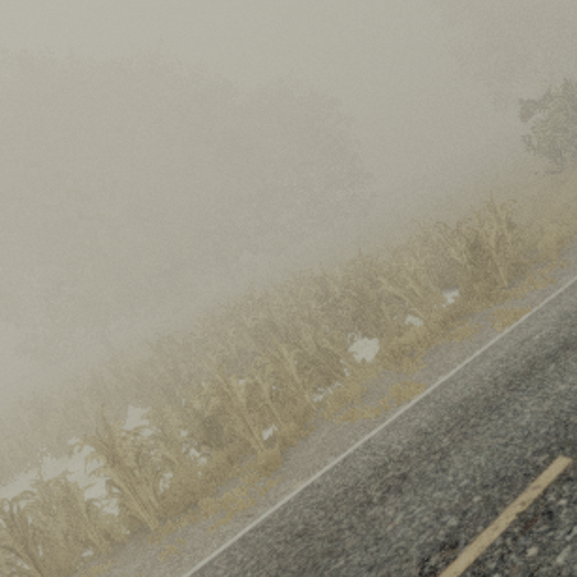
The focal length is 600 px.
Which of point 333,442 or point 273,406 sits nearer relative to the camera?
point 333,442

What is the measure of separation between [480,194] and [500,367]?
70.3 ft

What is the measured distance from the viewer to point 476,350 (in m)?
10.2

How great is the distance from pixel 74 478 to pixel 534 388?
1549 centimetres

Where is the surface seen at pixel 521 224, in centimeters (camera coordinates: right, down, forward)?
(703, -191, 1718)

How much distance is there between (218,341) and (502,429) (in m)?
12.8

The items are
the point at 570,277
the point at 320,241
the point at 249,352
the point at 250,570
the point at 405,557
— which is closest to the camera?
the point at 405,557

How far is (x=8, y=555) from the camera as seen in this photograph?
36.7ft

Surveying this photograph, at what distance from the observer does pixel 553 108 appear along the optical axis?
79.0 ft

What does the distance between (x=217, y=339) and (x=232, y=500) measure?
922 centimetres

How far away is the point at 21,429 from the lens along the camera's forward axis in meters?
23.3

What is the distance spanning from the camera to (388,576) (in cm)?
529

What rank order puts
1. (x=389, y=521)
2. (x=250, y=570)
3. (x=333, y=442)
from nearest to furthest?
(x=389, y=521) → (x=250, y=570) → (x=333, y=442)

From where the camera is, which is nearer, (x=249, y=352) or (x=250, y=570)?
(x=250, y=570)

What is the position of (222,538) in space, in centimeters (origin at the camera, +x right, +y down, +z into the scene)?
(-84, 344, 840)

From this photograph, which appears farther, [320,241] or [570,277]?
[320,241]
